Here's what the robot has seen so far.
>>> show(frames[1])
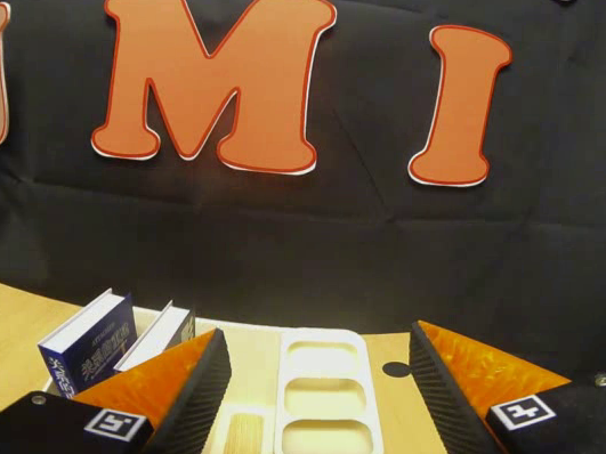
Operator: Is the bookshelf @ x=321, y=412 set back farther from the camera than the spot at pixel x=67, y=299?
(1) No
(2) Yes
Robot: 1
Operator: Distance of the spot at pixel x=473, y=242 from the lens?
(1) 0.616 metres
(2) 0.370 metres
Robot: 1
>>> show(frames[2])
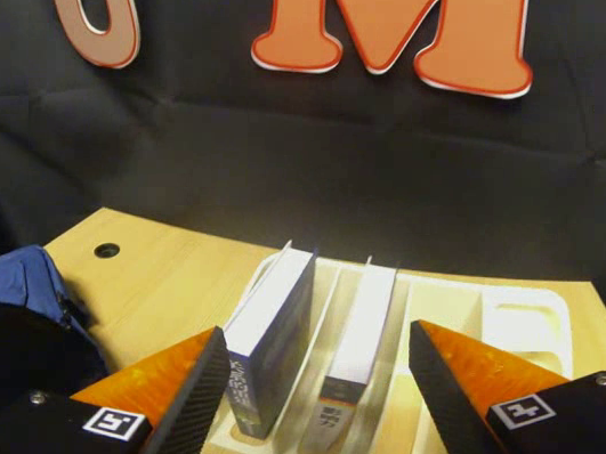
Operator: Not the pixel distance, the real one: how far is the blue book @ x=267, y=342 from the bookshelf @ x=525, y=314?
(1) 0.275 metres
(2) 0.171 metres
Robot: 1
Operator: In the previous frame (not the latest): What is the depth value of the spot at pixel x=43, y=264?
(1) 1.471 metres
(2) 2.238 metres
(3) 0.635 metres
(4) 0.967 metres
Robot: 3
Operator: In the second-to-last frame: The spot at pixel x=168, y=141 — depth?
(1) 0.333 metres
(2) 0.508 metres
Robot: 2
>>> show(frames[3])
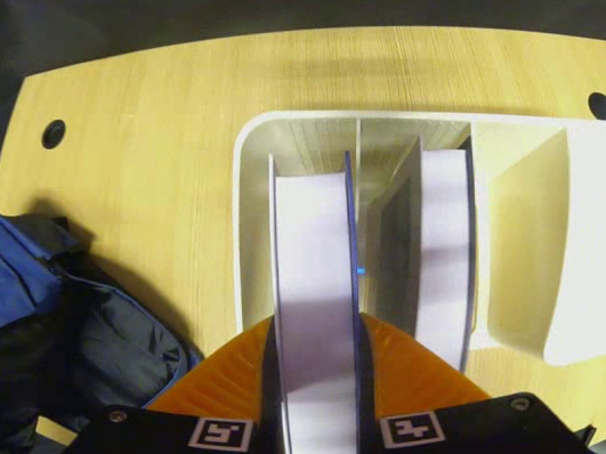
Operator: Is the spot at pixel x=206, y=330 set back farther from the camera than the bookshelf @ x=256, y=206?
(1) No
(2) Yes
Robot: 2
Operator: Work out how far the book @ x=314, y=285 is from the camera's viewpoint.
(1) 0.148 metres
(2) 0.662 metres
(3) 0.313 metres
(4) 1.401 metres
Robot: 1
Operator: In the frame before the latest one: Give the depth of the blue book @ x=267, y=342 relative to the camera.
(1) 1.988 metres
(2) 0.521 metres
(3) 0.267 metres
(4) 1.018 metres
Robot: 3
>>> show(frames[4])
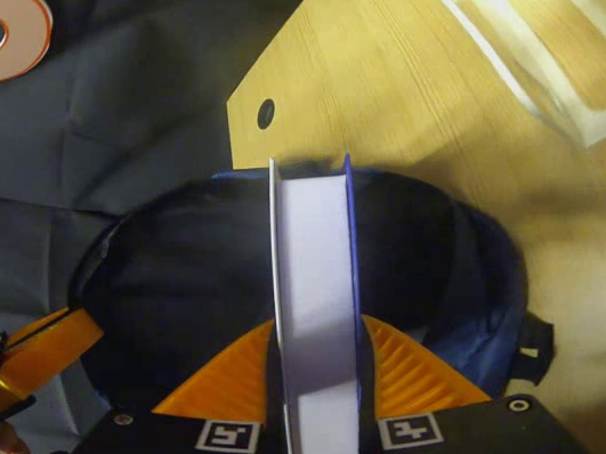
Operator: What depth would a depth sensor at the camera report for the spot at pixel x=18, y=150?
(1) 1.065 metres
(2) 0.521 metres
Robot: 2
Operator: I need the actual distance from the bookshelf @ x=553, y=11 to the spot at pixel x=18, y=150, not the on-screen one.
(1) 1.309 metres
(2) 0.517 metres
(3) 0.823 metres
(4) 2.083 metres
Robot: 3
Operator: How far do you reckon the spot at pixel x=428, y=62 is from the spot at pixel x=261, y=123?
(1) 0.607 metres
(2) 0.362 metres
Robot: 2
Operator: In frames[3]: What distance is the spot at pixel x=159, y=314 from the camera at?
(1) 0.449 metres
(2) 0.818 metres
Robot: 1
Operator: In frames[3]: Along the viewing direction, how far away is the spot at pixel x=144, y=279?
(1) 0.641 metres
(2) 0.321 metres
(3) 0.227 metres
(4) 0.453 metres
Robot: 4
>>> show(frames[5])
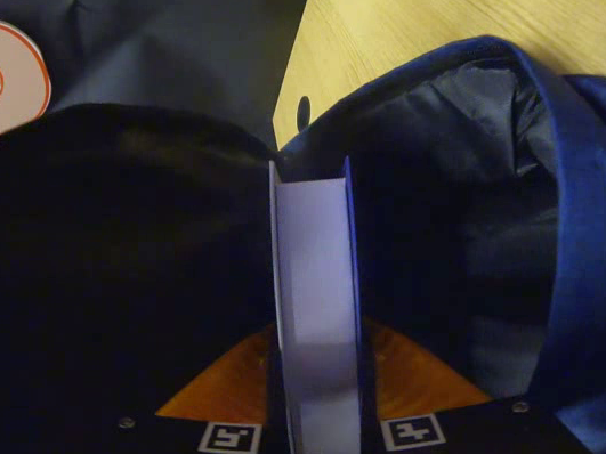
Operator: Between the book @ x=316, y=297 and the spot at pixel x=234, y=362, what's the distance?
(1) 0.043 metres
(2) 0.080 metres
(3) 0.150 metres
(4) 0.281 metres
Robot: 1
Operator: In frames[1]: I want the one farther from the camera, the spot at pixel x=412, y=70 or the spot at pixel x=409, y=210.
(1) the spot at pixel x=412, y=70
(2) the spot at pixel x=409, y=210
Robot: 2
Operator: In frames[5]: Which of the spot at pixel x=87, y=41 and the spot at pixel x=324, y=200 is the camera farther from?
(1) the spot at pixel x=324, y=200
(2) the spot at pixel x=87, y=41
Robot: 2
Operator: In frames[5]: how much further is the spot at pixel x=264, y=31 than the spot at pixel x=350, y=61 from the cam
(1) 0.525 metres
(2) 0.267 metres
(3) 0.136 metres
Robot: 3
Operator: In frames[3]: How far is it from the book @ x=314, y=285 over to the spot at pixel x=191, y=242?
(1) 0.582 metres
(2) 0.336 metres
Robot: 2
